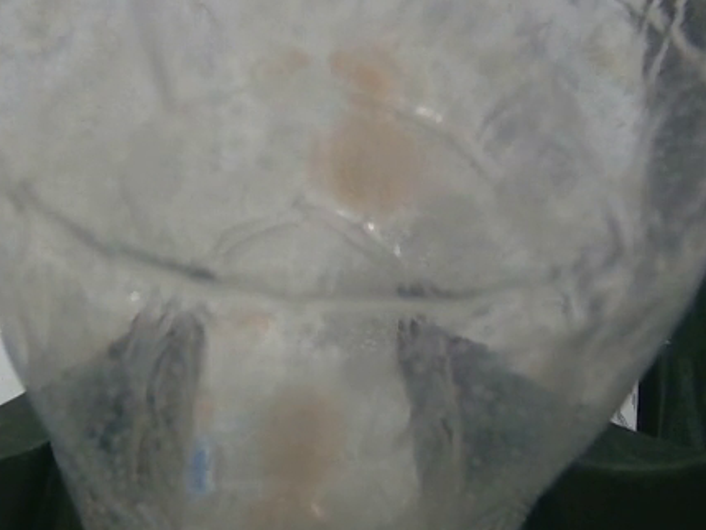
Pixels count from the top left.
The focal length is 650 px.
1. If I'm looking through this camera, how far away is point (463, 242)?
0.255 m
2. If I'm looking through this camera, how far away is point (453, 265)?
0.252 m
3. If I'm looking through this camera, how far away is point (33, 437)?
0.073 m
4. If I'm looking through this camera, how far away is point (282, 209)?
0.255 m
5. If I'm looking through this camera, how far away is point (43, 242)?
0.242 m
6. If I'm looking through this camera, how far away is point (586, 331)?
0.250 m
